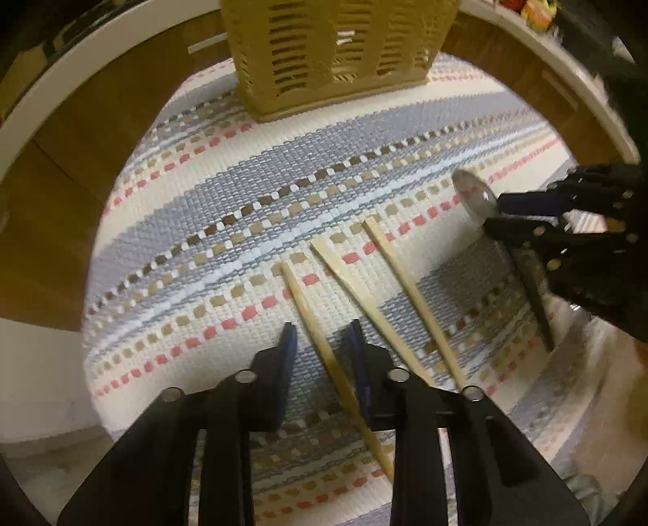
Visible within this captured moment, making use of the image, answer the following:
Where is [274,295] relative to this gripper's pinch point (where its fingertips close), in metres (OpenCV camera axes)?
(-0.026, -0.020, 0.001)

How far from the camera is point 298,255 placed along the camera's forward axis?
0.450 feet

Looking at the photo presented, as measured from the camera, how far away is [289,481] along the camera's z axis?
4.18 inches

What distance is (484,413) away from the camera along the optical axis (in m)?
0.056

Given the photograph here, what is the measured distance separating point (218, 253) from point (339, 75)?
0.499 feet

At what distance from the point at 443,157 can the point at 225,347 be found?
0.650 ft

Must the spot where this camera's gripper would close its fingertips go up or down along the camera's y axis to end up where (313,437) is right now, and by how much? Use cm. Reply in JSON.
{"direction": "down", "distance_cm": 5.9}

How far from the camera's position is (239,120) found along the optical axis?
160mm

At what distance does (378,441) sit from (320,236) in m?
0.125

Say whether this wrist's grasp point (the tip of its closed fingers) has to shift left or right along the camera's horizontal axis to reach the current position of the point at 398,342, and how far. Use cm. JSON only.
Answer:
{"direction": "right", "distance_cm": 4.1}

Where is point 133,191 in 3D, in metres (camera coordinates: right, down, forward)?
(-0.145, -0.058, 0.142)

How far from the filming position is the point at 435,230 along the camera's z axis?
0.147 m

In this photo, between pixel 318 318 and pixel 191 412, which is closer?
pixel 191 412

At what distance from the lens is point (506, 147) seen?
0.175 metres

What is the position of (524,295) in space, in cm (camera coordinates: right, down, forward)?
(14.9, 2.0, 14.0)

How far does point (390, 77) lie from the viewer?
0.163 m

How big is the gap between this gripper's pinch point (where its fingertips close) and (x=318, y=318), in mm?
9

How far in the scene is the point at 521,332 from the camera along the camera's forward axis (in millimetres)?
133

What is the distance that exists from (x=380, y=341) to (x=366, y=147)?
0.423 feet

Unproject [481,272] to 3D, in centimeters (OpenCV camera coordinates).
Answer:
(10.5, 0.3, 14.2)

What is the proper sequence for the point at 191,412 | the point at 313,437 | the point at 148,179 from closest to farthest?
1. the point at 191,412
2. the point at 313,437
3. the point at 148,179

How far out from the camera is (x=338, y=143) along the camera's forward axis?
158 millimetres

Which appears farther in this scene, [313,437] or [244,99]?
[244,99]

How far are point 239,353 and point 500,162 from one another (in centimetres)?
25.4

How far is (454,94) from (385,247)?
0.673 feet

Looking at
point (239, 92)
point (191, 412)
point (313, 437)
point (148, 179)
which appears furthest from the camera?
point (239, 92)
